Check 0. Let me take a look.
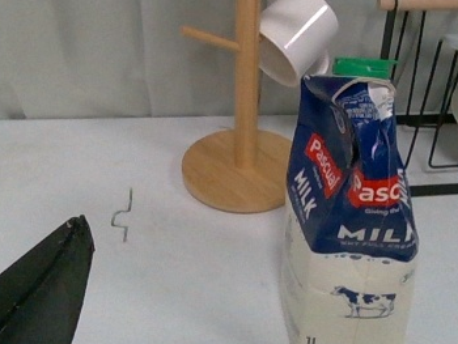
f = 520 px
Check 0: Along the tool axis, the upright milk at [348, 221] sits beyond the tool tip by 13.9 cm.
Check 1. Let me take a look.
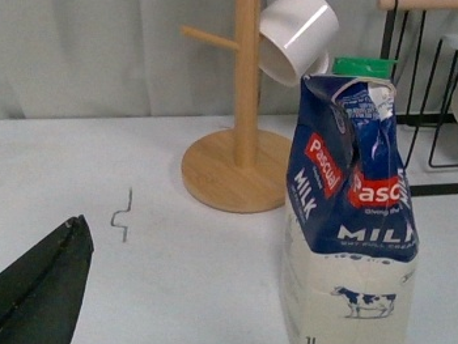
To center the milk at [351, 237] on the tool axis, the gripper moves 4.9 cm to the right and 13.4 cm down.
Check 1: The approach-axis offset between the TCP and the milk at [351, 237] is 13.8 cm.
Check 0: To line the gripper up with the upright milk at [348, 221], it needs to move 4.6 cm to the right.
